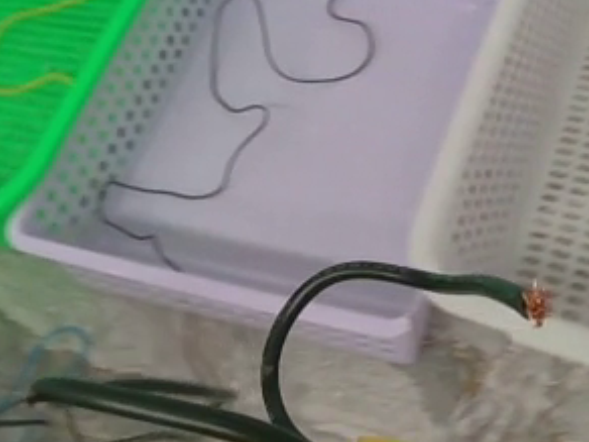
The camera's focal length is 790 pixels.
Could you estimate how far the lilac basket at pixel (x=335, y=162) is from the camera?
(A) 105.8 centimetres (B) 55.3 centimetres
B
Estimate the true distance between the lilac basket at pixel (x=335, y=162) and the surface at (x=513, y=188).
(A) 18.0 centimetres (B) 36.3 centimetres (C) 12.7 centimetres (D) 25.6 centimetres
C
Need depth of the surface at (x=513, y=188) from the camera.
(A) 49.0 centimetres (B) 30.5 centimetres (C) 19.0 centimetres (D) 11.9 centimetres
A
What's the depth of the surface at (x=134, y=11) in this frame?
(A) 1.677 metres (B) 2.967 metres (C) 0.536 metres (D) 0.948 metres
C
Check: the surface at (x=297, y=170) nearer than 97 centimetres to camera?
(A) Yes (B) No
A
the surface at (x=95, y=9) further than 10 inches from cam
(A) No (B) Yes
B
